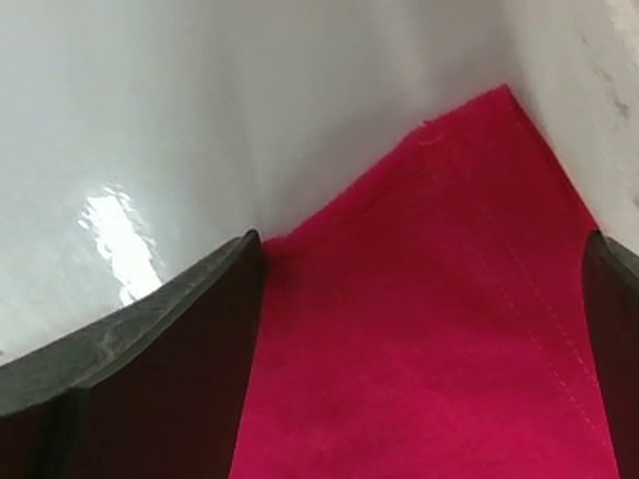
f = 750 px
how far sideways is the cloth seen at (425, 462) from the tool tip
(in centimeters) 0.1cm right, approximately.
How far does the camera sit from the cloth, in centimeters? Its depth is about 17.0cm.
